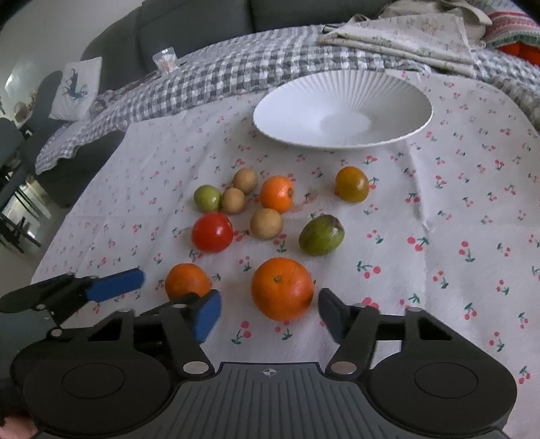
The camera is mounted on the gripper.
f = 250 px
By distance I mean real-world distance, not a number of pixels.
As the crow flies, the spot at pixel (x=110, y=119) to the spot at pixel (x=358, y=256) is 29.4 in.
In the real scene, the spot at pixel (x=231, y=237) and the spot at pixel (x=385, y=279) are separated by 5.0 in, point to point.
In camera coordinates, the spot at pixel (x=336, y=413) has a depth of 1.6 in.
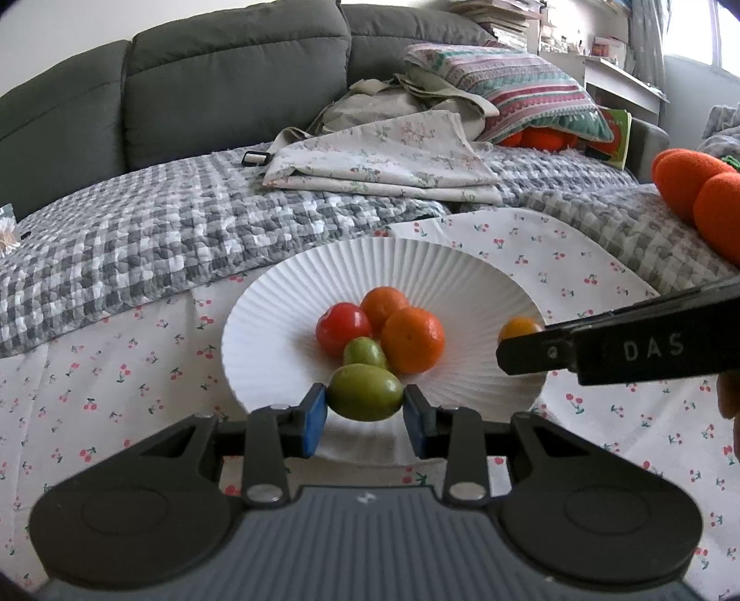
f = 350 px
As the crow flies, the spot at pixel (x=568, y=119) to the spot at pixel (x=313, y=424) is 27.7 in.
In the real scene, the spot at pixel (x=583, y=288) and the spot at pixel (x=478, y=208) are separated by 6.8 in, point to point.
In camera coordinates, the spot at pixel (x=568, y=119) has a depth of 20.0 in.
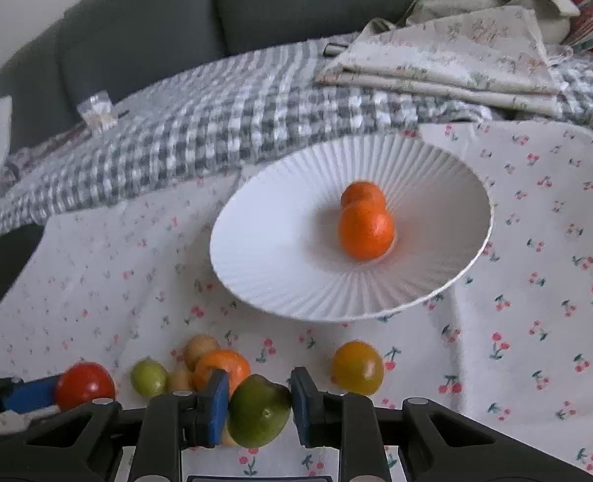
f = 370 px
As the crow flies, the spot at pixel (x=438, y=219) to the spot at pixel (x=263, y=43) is 29.3 in.
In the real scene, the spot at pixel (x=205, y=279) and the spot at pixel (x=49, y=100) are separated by 45.1 in, point to point.
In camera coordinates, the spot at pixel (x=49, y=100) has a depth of 38.8 in.
